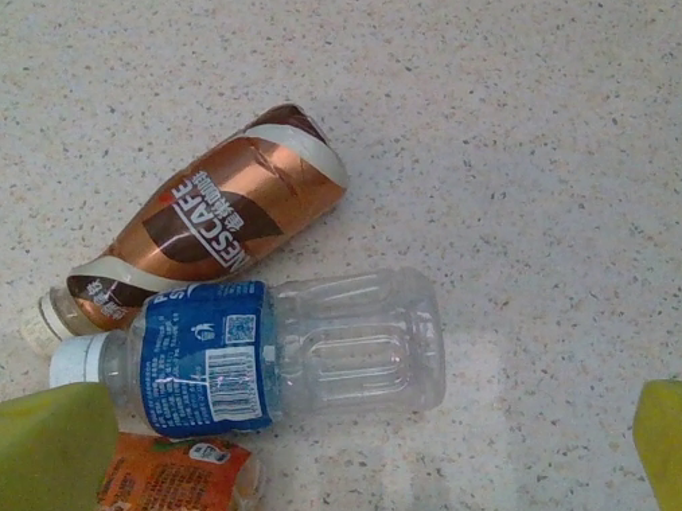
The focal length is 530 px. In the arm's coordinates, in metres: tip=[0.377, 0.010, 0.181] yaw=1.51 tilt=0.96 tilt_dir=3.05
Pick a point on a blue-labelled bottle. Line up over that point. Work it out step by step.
Blue-labelled bottle: pixel (218, 358)
Spot straight below the gripper: (357, 465)
Gap right in the picture ≈ -0.054 m
Gap up in the picture ≈ 0.034 m
Picture right, in the arm's axes = (cos(yaw), sin(yaw)) = (cos(1.51), sin(1.51)) = (0.061, 0.998)
Picture up, in the arm's axes = (-sin(yaw), cos(yaw)) = (-0.998, 0.061)
Move = gap right × picture right + gap up × picture up = -0.054 × (0.061, 0.998) + 0.034 × (-0.998, 0.061) = (-0.037, -0.052) m
Goal = tip + move = (0.377, 0.010) + (-0.037, -0.052) = (0.340, -0.042) m
Length of the move = √((-0.037)² + (-0.052)²) = 0.064 m
Lined up to begin with (within 0.02 m)? 0.064 ≥ 0.02, so no
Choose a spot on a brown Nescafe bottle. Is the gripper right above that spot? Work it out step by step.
Brown Nescafe bottle: pixel (226, 210)
Spot straight below the gripper: (357, 465)
Gap right in the picture ≈ -0.059 m
Gap up in the picture ≈ 0.101 m
Picture right, in the arm's axes = (cos(yaw), sin(yaw)) = (cos(1.51), sin(1.51)) = (0.061, 0.998)
Picture up, in the arm's axes = (-sin(yaw), cos(yaw)) = (-0.998, 0.061)
Move = gap right × picture right + gap up × picture up = -0.059 × (0.061, 0.998) + 0.101 × (-0.998, 0.061) = (-0.104, -0.053) m
Goal = tip + move = (0.377, 0.010) + (-0.104, -0.053) = (0.273, -0.043) m
Length of the move = √((-0.104)² + (-0.053)²) = 0.117 m
Lined up (within 0.02 m)? 0.117 ≥ 0.02, so no
